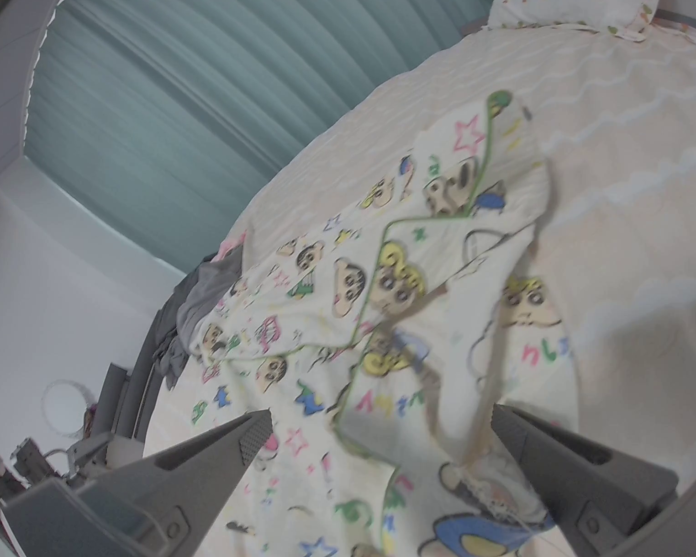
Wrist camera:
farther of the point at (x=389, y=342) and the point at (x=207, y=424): the point at (x=207, y=424)
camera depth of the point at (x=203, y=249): 2017 millimetres
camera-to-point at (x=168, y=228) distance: 1810 millimetres
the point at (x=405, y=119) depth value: 401 millimetres
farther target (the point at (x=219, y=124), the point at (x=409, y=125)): the point at (x=219, y=124)
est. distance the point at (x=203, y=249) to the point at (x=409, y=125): 2188 millimetres
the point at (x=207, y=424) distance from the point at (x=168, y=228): 2156 millimetres
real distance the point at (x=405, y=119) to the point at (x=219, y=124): 1384 millimetres
